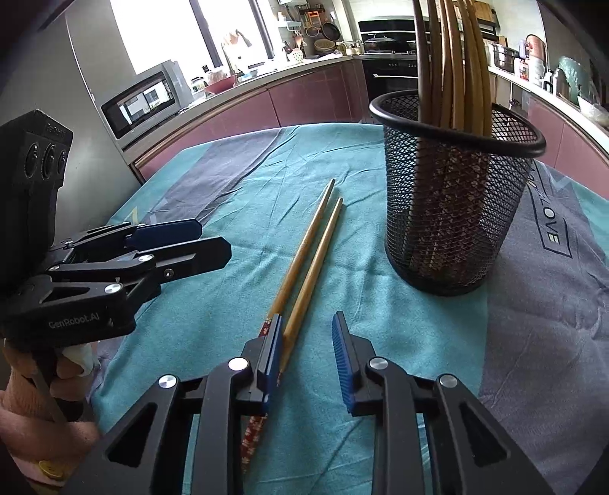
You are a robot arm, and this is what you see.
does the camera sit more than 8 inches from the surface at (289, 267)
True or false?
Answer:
False
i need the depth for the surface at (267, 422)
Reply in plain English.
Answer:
About 3.7 inches.
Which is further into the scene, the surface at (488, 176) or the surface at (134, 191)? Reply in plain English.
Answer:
The surface at (134, 191) is more distant.
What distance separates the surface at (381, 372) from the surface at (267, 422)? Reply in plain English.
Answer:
2.6 inches or so.
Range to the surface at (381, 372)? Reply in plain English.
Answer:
Around 2.8 inches.
